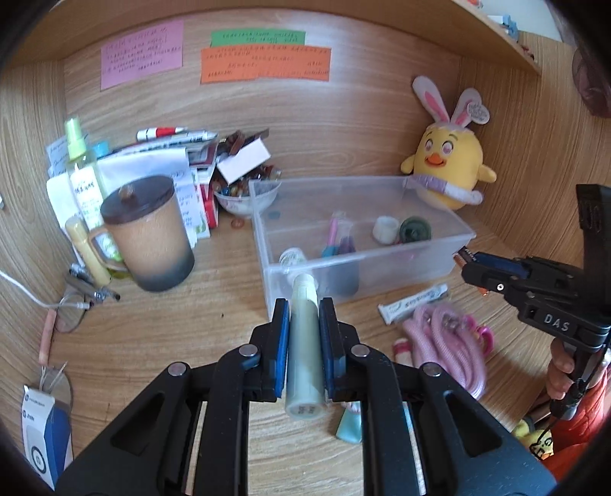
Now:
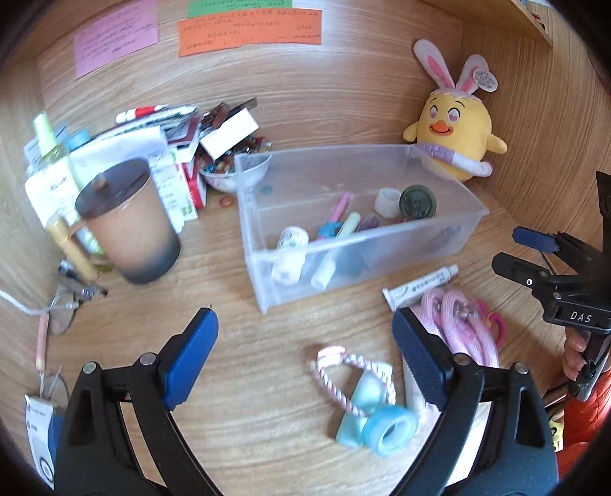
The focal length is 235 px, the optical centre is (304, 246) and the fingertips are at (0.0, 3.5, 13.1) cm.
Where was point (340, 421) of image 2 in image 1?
[340, 419]
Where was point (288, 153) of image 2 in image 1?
[295, 182]
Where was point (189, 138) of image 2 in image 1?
[209, 162]
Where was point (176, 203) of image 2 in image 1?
[191, 221]
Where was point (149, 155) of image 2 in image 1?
[171, 173]
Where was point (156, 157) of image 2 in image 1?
[178, 176]
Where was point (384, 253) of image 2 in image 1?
[380, 272]
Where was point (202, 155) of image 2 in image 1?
[217, 178]
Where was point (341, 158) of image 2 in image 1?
[344, 188]
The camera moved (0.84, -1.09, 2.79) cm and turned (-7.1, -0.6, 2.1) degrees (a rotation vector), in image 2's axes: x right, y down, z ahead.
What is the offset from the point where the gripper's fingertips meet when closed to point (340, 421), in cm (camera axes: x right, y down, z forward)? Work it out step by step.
Same point in image 1: (340, 419)
Lens distortion: noticeable, but triangulation still works here
Without the rotation = (340, 419) rotated by (7.1, 0.6, -2.1) degrees = (345, 377)
Shift in y = 377 - 421 = -44 px
Pixels from centre = 377 - 246 = 131 px
Depth = (focal length * move down - pixels from centre * move ahead) / shift = (235 * (-1.09) - 131 * 2.79) / (-44) = (-256.15 - 365.49) / (-44) = -621.64 / (-44) = 14.1 cm
Right of the camera ≈ 2.7 cm
Down from the camera ≈ 13.5 cm
Offset = (right, down, depth) - fingertips = (2.7, 13.5, 14.1) - (0.0, 3.5, 13.1) = (2.7, 10.0, 1.0) cm
Would the fingertips close on that exact spot? no
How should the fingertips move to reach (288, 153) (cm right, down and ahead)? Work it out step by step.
Same point in image 1: (295, 182)
Lens distortion: small
Without the rotation = (295, 182) rotated by (7.1, 0.6, -2.1) degrees = (294, 150)
Shift in x = 294 - 288 = 6 px, too small to triangulate
Depth by eye ≈ 26.4 cm
Right of the camera ≈ -1.9 cm
Down from the camera ≈ -11.0 cm
Offset = (right, down, depth) - fingertips = (-1.9, -11.0, 26.4) - (0.0, 3.5, 13.1) = (-1.9, -14.5, 13.3) cm
Would the fingertips close on that exact spot? no
